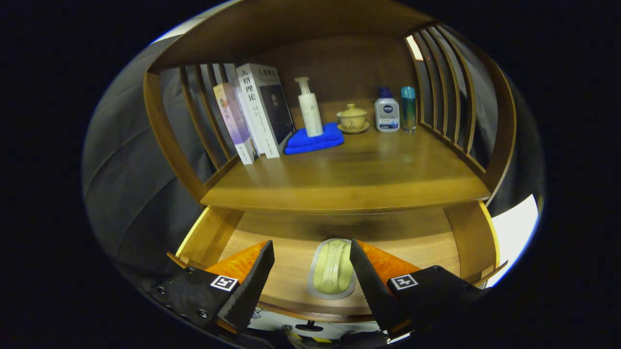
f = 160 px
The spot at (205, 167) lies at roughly 0.77 meters from the camera.
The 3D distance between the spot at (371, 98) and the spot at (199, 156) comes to 0.89 meters.
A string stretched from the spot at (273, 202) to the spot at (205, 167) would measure 0.79 meters.
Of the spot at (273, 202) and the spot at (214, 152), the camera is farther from the spot at (214, 152).
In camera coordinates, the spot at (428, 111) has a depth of 0.31 meters.
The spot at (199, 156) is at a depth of 0.72 meters.
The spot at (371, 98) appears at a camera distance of 0.38 meters.
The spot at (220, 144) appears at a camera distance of 0.34 meters.
